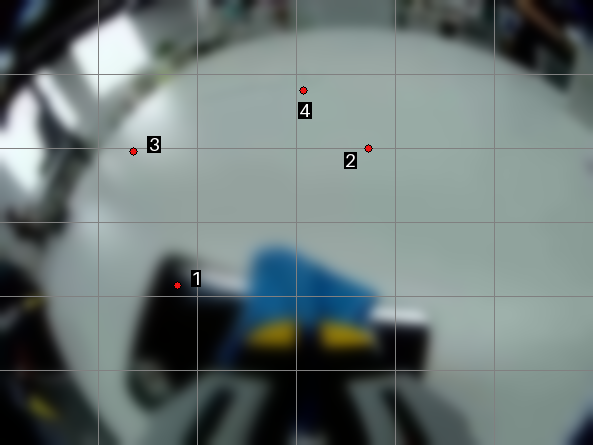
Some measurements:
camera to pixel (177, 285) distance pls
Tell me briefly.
Pixel (177, 285) sits 164 millimeters from the camera.
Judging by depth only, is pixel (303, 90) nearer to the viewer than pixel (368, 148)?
No.
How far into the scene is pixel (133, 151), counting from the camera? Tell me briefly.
The estimated depth of pixel (133, 151) from the camera is 359 millimeters.
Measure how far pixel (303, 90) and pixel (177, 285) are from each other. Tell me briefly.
The distance from pixel (303, 90) to pixel (177, 285) is 317 millimeters.
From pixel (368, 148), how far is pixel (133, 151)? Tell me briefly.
Pixel (133, 151) lies at a distance from pixel (368, 148) of about 460 millimeters.
